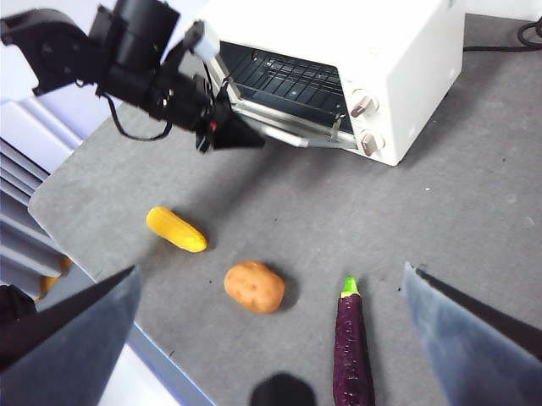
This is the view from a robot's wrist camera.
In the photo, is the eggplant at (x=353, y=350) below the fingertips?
yes
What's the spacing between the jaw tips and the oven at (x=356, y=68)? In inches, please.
about 14.5 in
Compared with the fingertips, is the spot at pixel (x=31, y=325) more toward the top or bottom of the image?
bottom
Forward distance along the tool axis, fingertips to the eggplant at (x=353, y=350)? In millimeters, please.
about 237 mm
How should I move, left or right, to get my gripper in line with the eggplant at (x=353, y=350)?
right
